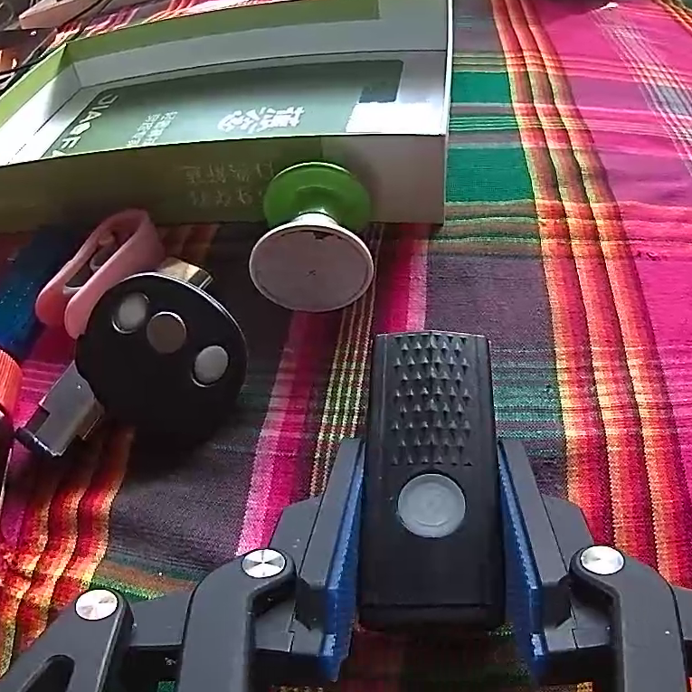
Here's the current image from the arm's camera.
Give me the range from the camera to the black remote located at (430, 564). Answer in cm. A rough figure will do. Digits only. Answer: 9
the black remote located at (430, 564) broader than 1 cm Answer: yes
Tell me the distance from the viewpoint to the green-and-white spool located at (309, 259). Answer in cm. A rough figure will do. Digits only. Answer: 15
